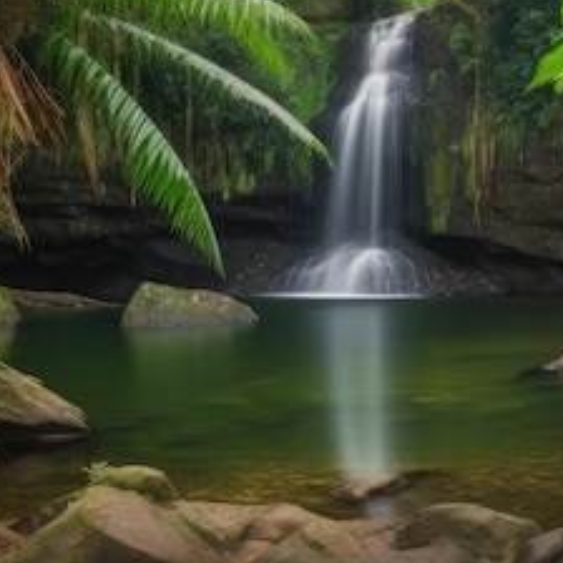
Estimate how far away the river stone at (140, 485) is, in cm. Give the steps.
Opposite edges: (87, 471), (179, 495)
Physical size ≈ 42.7 cm
Size in the image = sqrt((179 - 87)^2 + (495 - 471)^2) = 95 px
Focal length ≈ 1050 px
Depth = focal length * physical size / size in the image = 1050 * 42.7 / 95 = 471.9 cm
